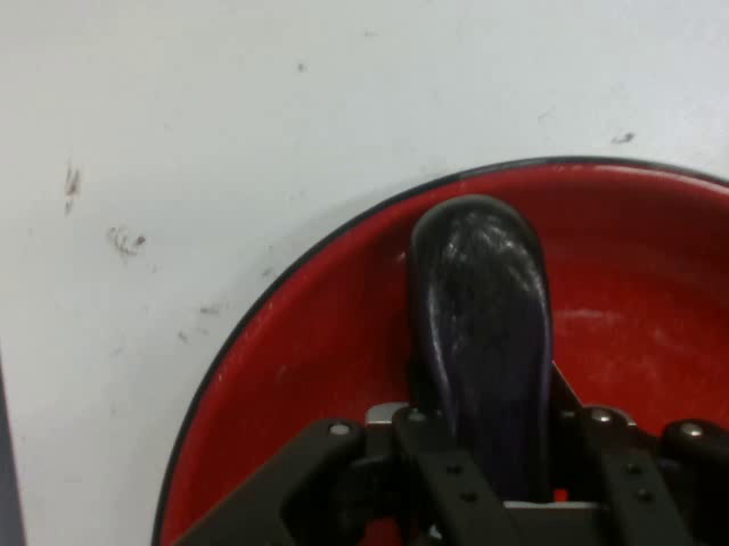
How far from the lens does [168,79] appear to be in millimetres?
290

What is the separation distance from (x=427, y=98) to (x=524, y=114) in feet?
0.124

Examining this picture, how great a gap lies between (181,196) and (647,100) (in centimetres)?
18.2

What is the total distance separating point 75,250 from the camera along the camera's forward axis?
277 millimetres

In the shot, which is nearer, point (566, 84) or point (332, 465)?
point (332, 465)

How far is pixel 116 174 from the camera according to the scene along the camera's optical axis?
0.283m

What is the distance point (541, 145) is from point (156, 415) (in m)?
0.175

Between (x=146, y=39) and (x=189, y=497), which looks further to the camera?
(x=146, y=39)

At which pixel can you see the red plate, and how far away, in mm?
[308,375], 246 mm

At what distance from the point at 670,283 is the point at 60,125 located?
0.809 ft

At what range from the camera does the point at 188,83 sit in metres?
0.288

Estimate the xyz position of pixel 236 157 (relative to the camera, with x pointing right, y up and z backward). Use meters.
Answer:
(-0.052, 0.046, -0.277)

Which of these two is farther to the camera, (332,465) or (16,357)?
(16,357)

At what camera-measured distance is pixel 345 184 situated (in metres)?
0.268

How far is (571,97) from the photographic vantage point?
0.263 meters

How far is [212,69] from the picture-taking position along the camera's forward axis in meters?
0.288

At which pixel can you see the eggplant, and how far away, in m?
(483,306), 0.162 m

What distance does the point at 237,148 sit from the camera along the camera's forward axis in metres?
0.278

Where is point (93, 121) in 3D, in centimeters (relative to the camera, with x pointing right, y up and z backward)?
(-11.3, 6.3, -29.1)
